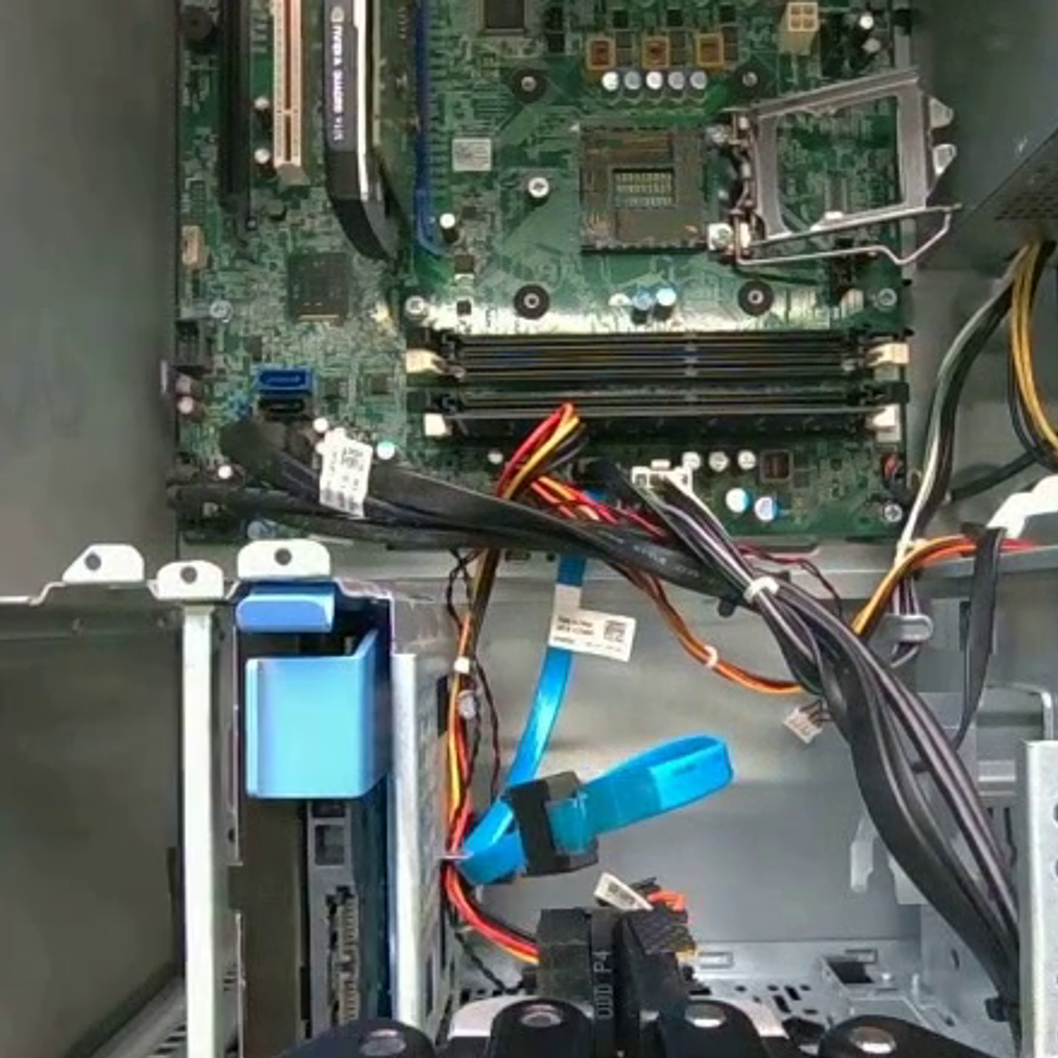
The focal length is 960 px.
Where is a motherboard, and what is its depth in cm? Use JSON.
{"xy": [472, 215], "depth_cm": 32.2}
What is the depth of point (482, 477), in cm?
31.9
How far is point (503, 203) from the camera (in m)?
0.322
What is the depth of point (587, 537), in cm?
25.4
